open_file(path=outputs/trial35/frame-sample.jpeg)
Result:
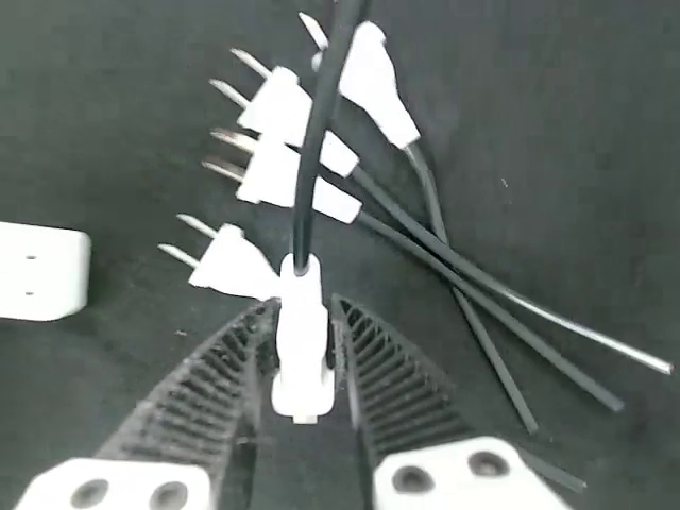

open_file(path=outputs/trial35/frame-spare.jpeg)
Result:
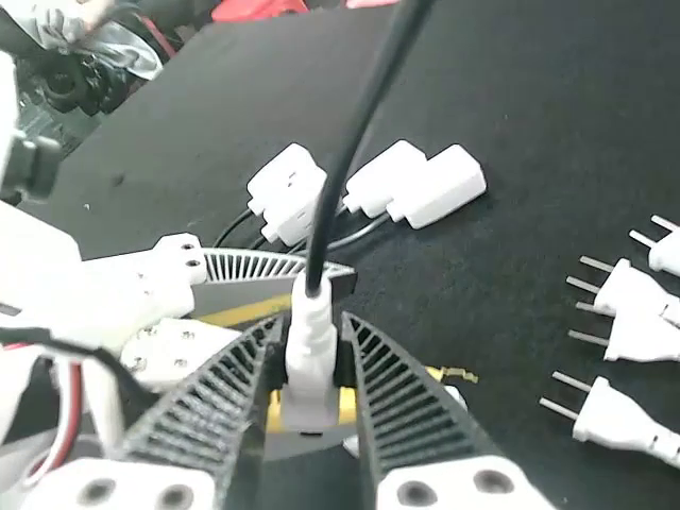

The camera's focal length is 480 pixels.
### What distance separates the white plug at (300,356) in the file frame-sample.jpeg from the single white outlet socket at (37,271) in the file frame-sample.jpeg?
Best guess: 104 millimeters.

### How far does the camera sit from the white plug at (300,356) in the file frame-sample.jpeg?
120 millimeters or so.

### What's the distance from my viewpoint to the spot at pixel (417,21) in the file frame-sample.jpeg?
169 millimeters or so.

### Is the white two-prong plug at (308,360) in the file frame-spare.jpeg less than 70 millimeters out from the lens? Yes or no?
No.

